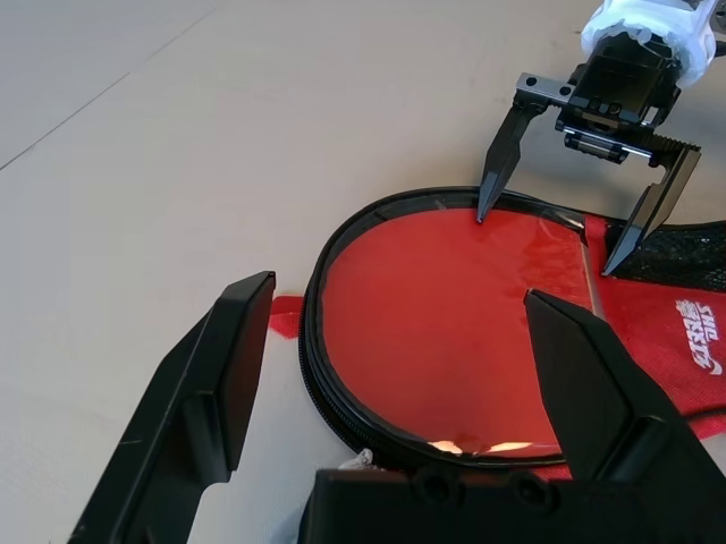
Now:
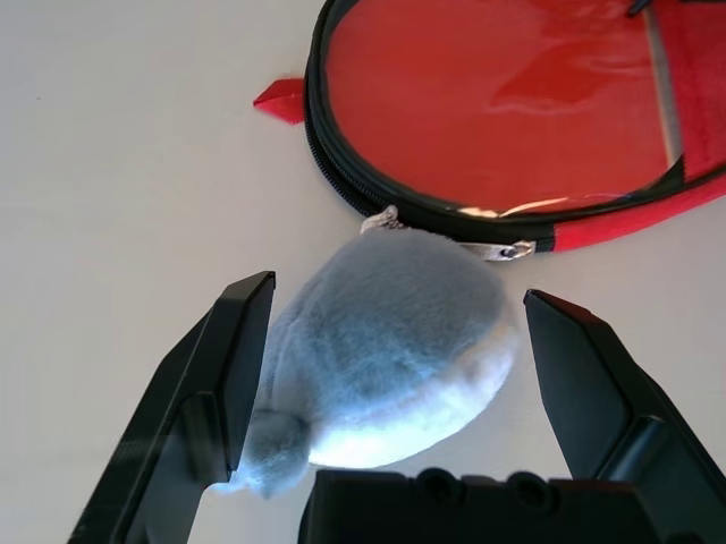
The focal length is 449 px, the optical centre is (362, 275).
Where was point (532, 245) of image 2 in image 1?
hidden
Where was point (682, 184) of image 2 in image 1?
hidden
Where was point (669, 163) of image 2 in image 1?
hidden
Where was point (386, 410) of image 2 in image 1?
out of view
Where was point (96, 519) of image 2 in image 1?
on the gripper
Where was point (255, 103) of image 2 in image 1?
hidden
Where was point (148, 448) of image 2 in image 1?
on the gripper
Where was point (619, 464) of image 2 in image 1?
on the gripper
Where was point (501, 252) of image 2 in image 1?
hidden
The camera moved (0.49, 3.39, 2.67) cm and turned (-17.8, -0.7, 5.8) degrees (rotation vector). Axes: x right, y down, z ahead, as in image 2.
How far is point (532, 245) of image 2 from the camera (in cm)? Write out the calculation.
Same point in image 1: hidden, so can't triangulate
Depth by eye ≈ 18.3 cm
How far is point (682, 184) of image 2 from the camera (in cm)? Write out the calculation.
Same point in image 1: hidden, so can't triangulate
Depth by eye ≈ 18.1 cm
